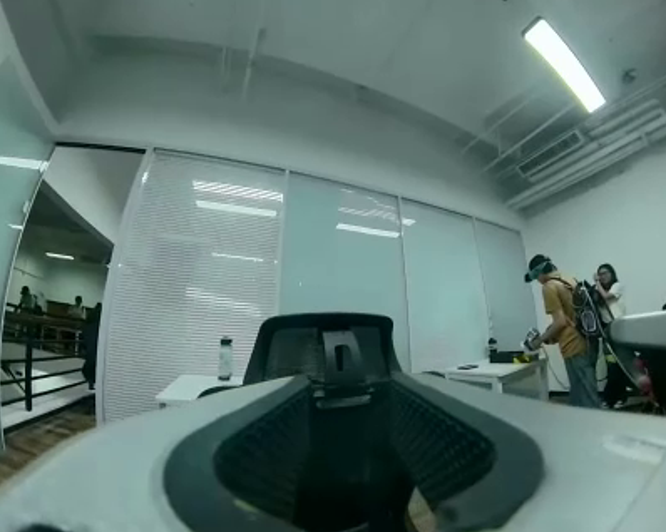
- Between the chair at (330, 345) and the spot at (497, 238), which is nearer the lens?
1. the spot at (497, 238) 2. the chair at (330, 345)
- 2
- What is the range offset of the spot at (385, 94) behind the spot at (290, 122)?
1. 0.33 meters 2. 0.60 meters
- 1
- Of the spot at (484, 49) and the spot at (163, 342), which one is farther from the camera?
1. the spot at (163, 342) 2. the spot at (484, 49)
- 2
